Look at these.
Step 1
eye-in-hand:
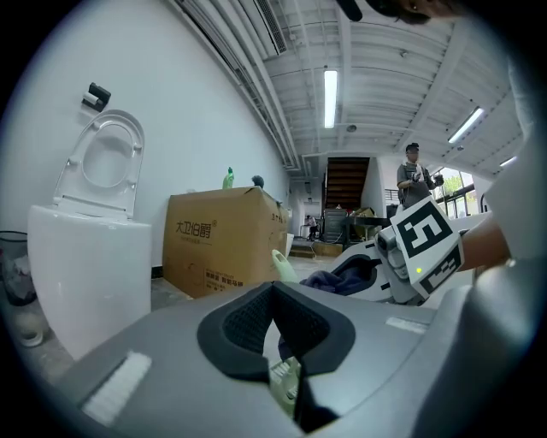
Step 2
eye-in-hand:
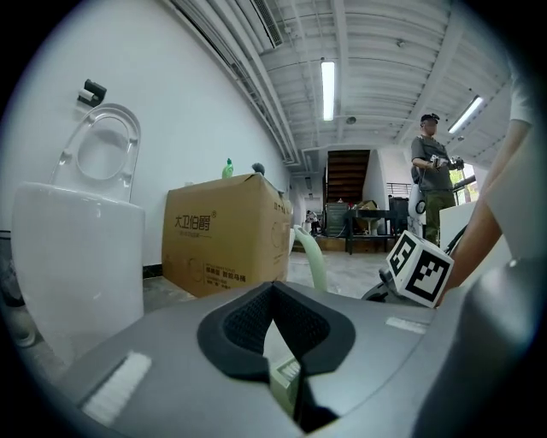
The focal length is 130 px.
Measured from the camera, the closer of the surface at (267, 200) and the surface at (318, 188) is the surface at (267, 200).
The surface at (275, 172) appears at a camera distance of 3.06 metres.
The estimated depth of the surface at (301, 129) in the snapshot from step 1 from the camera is 2.62 metres.
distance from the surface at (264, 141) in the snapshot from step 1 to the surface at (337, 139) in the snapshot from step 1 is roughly 1.78 metres
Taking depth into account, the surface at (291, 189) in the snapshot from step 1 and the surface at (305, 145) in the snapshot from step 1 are 1.85 metres apart.
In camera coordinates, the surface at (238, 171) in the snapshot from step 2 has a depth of 1.67 metres.
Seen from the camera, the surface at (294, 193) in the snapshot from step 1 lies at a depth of 4.92 metres.
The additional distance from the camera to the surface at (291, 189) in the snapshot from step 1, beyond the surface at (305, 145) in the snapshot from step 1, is 1.63 metres.
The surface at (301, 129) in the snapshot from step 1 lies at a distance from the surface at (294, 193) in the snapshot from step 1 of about 2.56 metres.
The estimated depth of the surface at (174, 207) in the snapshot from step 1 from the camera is 0.78 metres.
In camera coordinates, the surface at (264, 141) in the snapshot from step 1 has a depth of 2.41 metres.
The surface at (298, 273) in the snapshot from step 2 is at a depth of 1.20 metres.
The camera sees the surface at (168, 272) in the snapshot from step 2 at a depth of 0.72 metres.
